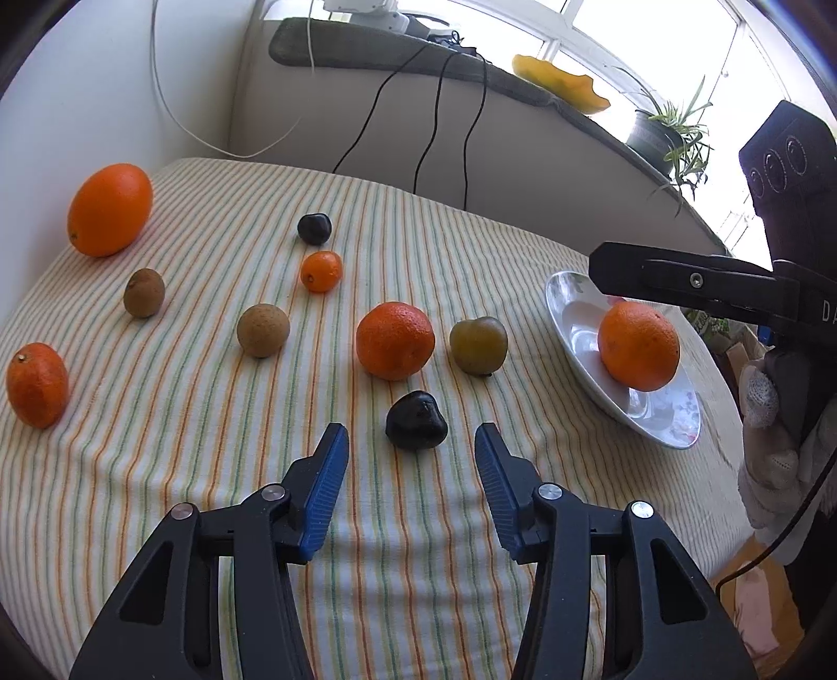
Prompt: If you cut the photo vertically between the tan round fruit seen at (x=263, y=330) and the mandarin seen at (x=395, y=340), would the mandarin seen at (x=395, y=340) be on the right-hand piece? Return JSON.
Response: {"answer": "yes"}

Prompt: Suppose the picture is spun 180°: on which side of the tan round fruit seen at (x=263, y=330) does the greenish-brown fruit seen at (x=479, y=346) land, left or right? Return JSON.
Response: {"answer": "left"}

